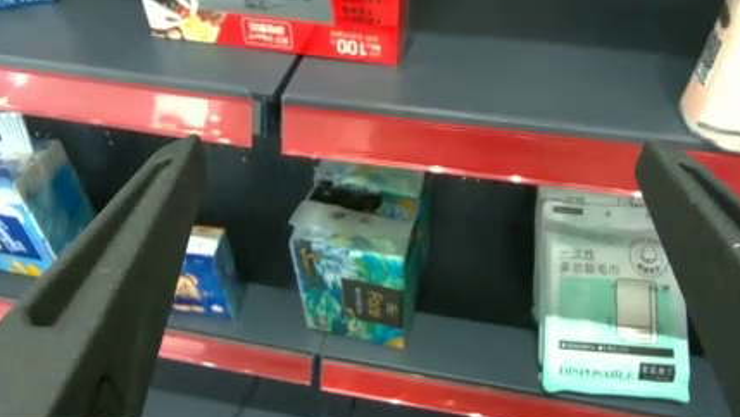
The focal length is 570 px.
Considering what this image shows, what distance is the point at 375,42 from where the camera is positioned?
0.471 metres

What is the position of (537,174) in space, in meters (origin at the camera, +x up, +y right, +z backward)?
(0.026, 0.128, -0.431)

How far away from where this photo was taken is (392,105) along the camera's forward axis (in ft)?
1.439

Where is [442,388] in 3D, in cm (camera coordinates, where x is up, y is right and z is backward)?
(-21.7, 8.8, -69.5)

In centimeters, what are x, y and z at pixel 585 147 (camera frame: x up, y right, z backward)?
(4.6, 16.1, -41.8)

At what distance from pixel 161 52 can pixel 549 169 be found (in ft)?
1.119

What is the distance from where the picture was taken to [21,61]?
18.76 inches

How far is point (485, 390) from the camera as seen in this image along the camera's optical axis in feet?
2.270

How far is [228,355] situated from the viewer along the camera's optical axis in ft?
2.358

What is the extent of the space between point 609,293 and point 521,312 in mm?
124

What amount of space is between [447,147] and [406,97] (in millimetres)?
53

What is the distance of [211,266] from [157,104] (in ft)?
0.843

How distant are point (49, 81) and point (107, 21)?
9.0 centimetres

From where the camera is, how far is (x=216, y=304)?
2.347ft

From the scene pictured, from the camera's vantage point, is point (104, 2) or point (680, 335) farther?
point (680, 335)

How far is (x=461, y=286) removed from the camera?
0.794m

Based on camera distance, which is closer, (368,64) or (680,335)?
(368,64)

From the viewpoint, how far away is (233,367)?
71.4 cm

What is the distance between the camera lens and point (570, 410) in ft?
2.241

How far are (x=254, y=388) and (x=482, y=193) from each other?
537 mm
